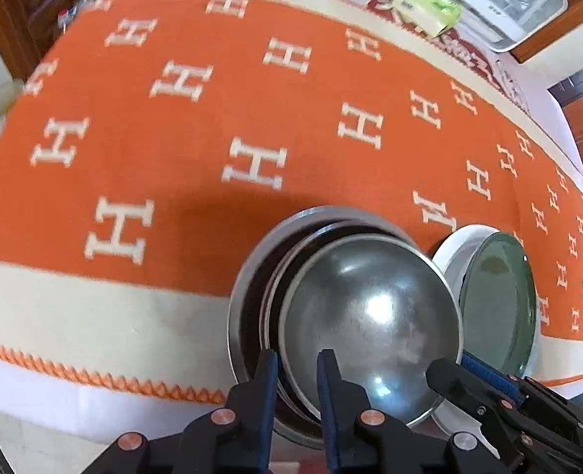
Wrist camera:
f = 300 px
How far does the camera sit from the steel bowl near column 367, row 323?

It's 15.8 cm away.

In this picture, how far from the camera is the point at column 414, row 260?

About 16.4 cm.

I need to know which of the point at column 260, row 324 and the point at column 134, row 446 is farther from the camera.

It's the point at column 260, row 324.

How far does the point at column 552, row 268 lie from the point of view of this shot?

35.8 cm, roughly.

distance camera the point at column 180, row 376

18.0 cm.

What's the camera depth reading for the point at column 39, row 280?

Roughly 16.5 cm from the viewpoint.

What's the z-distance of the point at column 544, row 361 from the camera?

It's roughly 30.6 cm from the lens.

